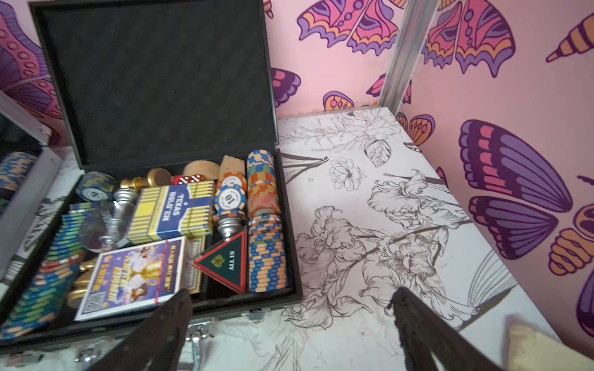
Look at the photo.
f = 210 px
### sideways offset the blue-and-yellow card box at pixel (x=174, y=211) vs gripper
(A) 141 millimetres right (B) 141 millimetres left
(B) 141 millimetres left

### Along the approach axis only, how far from the fingertips to the blue-and-yellow card box?
(A) 47 millimetres (B) 143 millimetres (C) 82 millimetres
(B) 143 millimetres

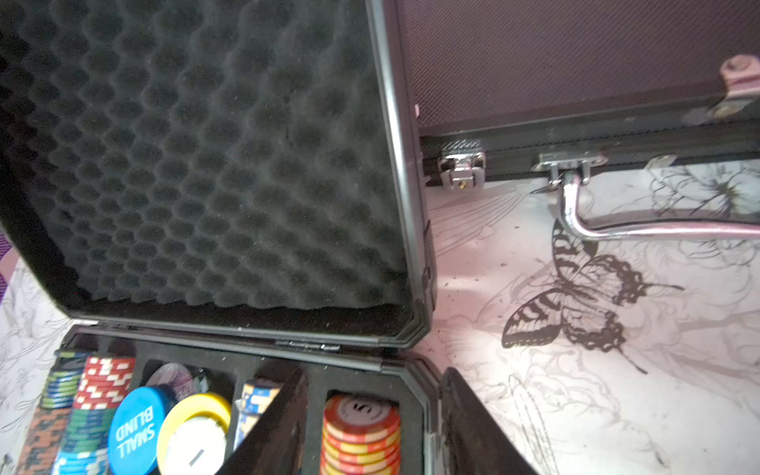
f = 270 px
### sideways offset the handle vs gripper
(A) 151 millimetres right (B) 151 millimetres left
(A) 151 millimetres right

### Along the approach axis only, how far from the fingertips to the handle?
(A) 35 millimetres (B) 66 millimetres (C) 122 millimetres
(B) 66 millimetres

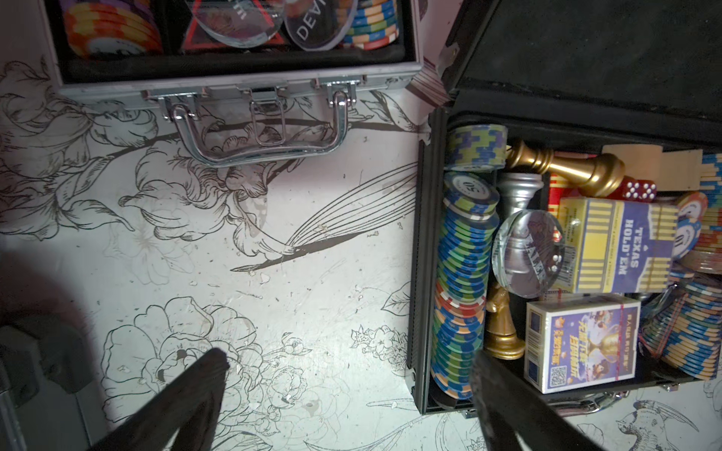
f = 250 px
### sideways offset the handle at pixel (x=259, y=152) vs gripper
(A) 60 millimetres right (B) 60 millimetres left
(B) 60 millimetres left

### Along the approach axis only, how far from the fingertips to the handle at pixel (x=259, y=152)?
(A) 108 millimetres (B) 849 millimetres (C) 214 millimetres (D) 427 millimetres
(A) 108 millimetres

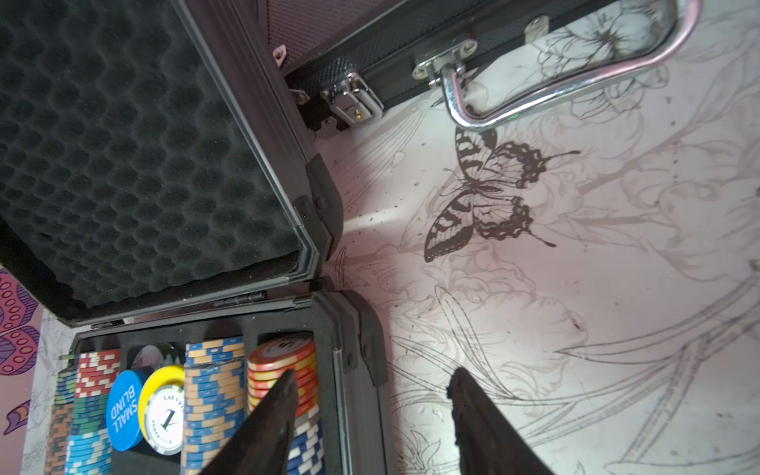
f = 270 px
### sideways offset the handle vs gripper
(A) 98 millimetres left (B) 98 millimetres right
(B) 98 millimetres right

### Along the approach axis only, how far from the fingertips to the handle?
(A) 325 millimetres (B) 84 millimetres (C) 165 millimetres
(B) 84 millimetres

